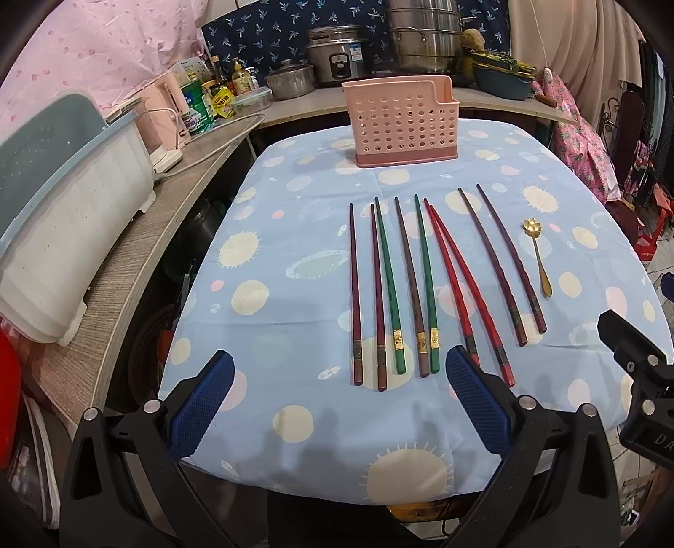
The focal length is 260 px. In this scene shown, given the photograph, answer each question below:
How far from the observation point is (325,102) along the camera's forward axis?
0.655 m

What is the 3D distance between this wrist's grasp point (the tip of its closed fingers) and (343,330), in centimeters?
10.8

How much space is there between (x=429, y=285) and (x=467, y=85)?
881 millimetres

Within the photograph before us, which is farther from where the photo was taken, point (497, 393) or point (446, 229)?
point (446, 229)

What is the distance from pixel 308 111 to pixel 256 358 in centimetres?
64.8

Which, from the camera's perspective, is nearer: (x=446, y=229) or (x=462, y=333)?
(x=462, y=333)

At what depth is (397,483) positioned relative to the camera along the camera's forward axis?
14.3 centimetres

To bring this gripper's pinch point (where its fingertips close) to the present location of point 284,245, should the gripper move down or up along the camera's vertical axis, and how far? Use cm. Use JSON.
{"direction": "up", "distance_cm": 7.1}

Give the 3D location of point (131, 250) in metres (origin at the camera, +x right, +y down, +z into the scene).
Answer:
(-0.309, -0.034, 0.296)

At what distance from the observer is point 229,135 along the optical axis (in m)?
0.523

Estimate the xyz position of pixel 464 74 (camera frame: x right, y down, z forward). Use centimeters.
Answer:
(46.0, -72.1, 64.7)

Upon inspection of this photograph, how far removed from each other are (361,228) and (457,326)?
0.542 ft

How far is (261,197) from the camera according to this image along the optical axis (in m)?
0.413

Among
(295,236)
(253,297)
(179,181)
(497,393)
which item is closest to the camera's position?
(497,393)

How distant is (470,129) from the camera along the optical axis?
47.3 centimetres

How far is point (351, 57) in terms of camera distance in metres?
0.691

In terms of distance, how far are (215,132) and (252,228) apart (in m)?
0.467

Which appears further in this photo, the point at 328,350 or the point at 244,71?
the point at 244,71

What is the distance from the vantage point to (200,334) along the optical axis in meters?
0.261

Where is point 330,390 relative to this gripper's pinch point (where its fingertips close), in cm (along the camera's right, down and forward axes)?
(-0.6, 6.4, 7.2)

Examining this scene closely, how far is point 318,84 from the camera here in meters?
0.813

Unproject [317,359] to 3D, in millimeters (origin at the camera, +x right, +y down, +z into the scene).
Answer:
(-18, 77, 223)

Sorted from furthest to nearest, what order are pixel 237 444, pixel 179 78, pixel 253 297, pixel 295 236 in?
pixel 179 78
pixel 295 236
pixel 253 297
pixel 237 444

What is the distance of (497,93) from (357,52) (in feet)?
1.685

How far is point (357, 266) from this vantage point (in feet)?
0.923

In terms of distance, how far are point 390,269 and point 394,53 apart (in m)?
0.900

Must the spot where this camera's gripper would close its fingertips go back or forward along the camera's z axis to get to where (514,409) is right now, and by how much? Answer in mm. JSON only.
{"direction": "back", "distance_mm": 70}
